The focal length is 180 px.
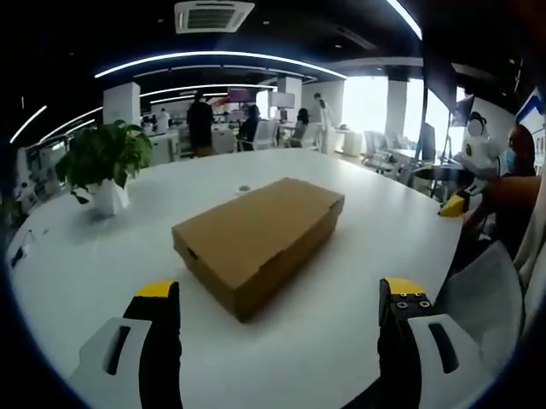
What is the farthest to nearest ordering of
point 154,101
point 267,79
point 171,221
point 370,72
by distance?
point 267,79 > point 154,101 > point 370,72 > point 171,221

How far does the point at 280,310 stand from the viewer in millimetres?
226

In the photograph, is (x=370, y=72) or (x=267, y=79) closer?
(x=370, y=72)

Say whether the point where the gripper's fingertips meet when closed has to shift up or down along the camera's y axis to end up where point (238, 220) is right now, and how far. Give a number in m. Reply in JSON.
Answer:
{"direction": "up", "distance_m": 0.024}

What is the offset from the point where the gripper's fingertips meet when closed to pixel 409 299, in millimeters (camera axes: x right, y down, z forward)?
(73, 2, -57)

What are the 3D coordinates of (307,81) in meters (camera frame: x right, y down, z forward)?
(1.053, -4.588, 5.618)

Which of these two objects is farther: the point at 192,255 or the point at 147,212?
the point at 147,212

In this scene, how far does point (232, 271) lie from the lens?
17.9 cm

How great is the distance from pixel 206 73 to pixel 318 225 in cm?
633.3

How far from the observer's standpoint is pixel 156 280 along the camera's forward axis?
0.24 m

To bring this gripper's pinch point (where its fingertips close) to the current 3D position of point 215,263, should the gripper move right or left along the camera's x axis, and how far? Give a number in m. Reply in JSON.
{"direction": "left", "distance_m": 0.070}

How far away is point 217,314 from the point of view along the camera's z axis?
20.9cm

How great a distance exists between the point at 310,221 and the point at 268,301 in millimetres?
139

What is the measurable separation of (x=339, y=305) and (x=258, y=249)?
0.15 meters

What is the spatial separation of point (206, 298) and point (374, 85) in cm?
584.2

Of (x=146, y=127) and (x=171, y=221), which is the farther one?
(x=146, y=127)

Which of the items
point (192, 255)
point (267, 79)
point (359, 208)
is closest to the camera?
point (192, 255)

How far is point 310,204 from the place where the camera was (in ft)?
1.06

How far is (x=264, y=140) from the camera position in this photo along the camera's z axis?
2.71 meters

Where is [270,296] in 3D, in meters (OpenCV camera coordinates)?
(-0.013, 0.141, 0.248)

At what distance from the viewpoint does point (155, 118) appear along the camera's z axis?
423.7 centimetres

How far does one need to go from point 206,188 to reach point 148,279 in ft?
1.31

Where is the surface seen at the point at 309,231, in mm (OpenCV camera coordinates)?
(44, 41, 261)

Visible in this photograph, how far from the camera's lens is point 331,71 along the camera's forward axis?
418.8cm

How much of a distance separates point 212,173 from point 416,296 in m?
0.79

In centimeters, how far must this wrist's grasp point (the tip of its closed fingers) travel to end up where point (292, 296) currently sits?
15.7

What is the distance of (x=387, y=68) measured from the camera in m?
2.98
